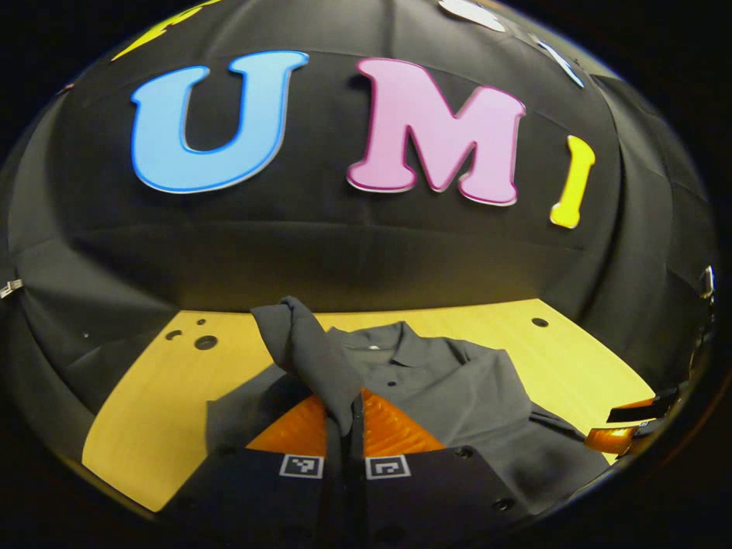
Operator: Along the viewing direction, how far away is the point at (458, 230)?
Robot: About 47.6 cm.
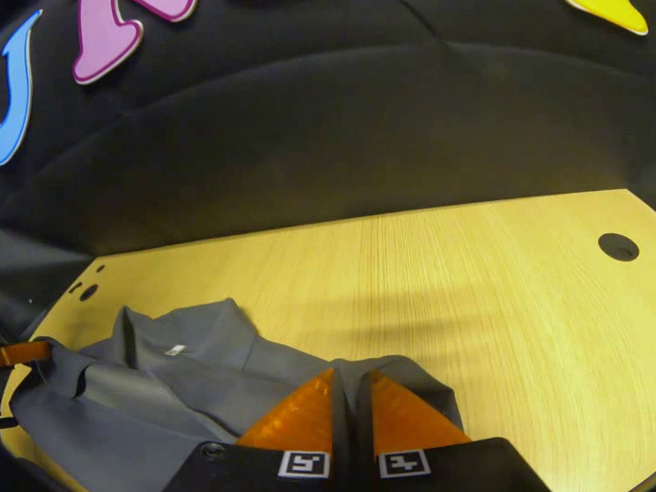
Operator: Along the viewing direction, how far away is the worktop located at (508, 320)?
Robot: About 19.7 cm.
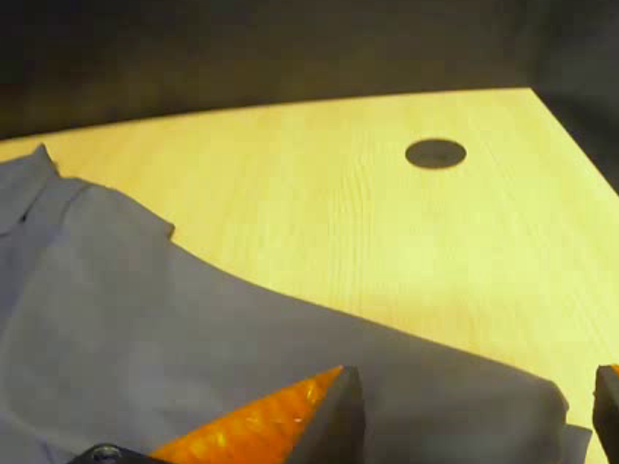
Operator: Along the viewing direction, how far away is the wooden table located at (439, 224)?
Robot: About 30.7 cm.
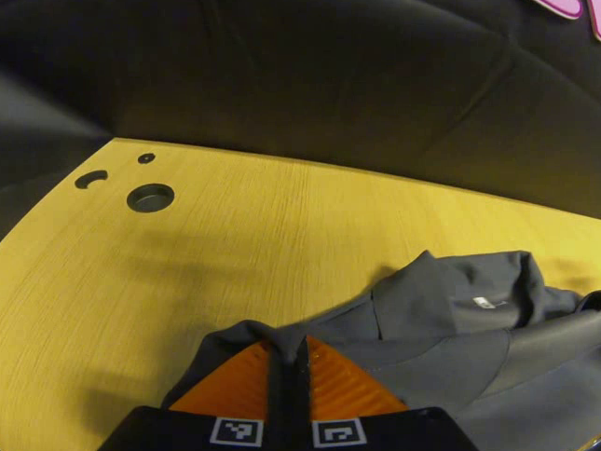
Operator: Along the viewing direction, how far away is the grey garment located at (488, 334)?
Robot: About 19.3 cm.
